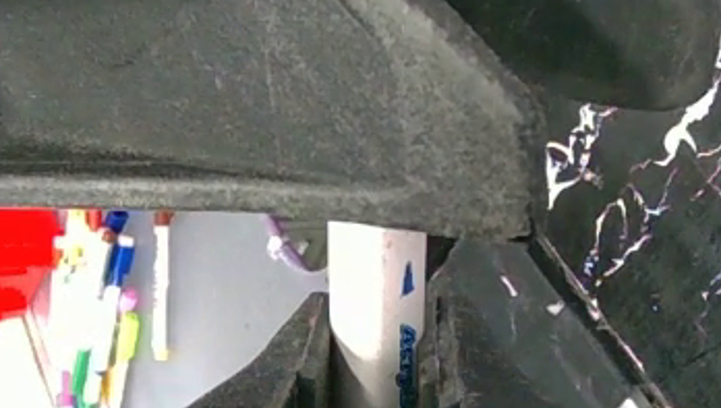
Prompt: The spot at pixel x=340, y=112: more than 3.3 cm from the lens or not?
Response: Yes.

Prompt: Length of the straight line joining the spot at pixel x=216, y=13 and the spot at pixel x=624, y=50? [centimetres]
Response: Approx. 5.2 cm.

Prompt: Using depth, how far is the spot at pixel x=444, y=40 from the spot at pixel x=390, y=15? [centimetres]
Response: Approx. 0.5 cm.

